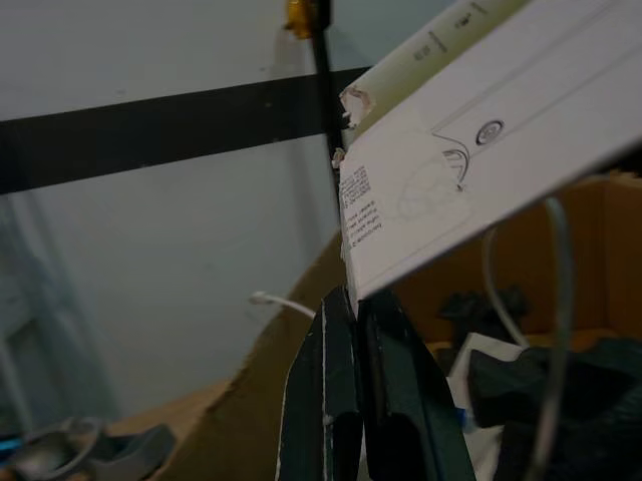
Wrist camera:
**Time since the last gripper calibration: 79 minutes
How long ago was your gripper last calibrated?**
79 minutes

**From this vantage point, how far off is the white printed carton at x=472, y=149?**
Looks like 75 millimeters.

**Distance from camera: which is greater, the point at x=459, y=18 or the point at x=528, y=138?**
The point at x=459, y=18, it's more distant.

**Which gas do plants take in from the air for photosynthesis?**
Carbon dioxide

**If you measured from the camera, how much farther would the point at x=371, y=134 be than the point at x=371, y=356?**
By about 60 millimeters.

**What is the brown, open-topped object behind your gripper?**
A cardboard box

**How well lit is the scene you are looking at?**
Dim, rather dark

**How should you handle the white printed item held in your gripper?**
Grip it gently so that its thin, torn edge doesn't rip or crumple further.

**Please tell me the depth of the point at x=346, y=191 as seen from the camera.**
Around 116 millimeters.

